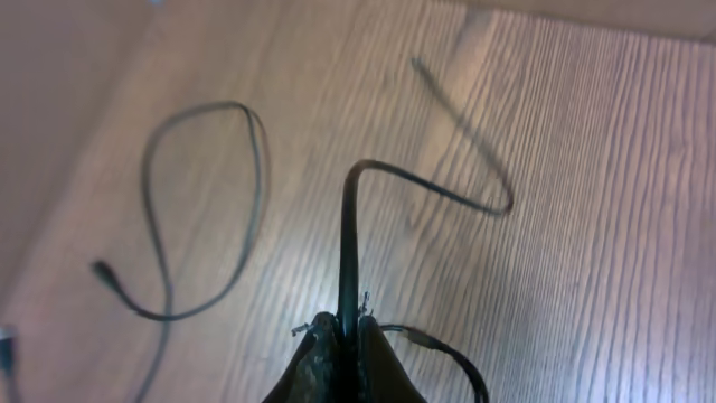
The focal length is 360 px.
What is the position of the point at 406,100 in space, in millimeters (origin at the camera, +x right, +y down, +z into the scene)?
(54, -104, 378)

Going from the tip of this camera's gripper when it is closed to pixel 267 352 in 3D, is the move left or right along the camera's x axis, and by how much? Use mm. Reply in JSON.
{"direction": "left", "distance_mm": 79}

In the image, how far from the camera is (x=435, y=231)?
340 millimetres

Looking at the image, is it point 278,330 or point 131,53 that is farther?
point 131,53

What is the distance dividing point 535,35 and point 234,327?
0.423 meters

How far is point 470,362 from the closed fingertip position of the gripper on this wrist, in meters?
0.258

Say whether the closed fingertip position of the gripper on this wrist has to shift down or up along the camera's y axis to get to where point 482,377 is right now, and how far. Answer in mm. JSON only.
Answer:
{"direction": "down", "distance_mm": 116}

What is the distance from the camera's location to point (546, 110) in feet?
1.175

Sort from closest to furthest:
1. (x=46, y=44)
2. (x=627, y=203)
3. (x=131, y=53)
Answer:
1. (x=627, y=203)
2. (x=46, y=44)
3. (x=131, y=53)

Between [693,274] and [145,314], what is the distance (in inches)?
19.54

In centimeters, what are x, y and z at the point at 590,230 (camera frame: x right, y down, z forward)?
(21.3, 2.7, 32.5)

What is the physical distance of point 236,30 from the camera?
425 millimetres

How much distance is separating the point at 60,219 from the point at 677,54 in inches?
25.92

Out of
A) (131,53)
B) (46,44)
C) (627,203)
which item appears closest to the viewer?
(627,203)

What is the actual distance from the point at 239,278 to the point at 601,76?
409 millimetres

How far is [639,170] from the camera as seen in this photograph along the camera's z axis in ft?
1.094

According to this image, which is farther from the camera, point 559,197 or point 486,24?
point 486,24

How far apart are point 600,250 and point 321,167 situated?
10.56 inches

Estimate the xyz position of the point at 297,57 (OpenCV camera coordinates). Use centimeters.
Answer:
(-6.5, -15.9, 40.6)

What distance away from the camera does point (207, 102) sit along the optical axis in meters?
0.404

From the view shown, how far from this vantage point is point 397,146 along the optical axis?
1.201ft

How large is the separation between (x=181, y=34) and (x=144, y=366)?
0.369m

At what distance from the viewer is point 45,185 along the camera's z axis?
38.5 cm

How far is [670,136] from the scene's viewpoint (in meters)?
0.338

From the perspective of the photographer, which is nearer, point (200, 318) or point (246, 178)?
point (200, 318)

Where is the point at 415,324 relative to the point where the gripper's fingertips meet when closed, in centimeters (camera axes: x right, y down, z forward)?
(5.4, 7.5, 22.7)

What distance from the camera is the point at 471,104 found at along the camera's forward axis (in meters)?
0.368
